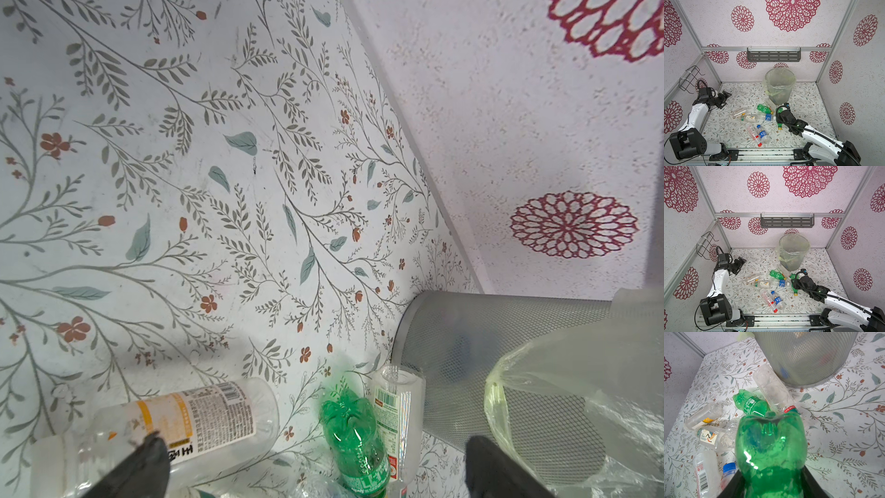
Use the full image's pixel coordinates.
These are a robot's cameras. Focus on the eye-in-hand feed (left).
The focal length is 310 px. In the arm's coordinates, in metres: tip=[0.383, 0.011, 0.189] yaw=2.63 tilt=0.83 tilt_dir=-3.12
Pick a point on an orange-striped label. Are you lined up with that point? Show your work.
Orange-striped label: at (190, 419)
Spot straight below the gripper: (140, 333)
Offset right in the image: about 0.016 m
Offset up in the image: about -0.048 m
Image right, in the arm's axes = (cos(yaw), sin(yaw)) = (cos(2.63), sin(2.63)) = (-0.872, 0.490)
Image up, in the arm's axes = (-sin(yaw), cos(yaw)) = (-0.490, -0.872)
Move = offset right * image right + offset up * image up = 0.016 * (-0.872, 0.490) + (-0.048) * (-0.490, -0.872) = (0.010, 0.050) m
Target = tip + move = (0.383, 0.011) + (0.010, 0.050) = (0.393, 0.061) m
Distance to move = sqrt(0.010^2 + 0.050^2) = 0.051 m
Lined up (within 0.02 m)? 0.051 >= 0.02, so no
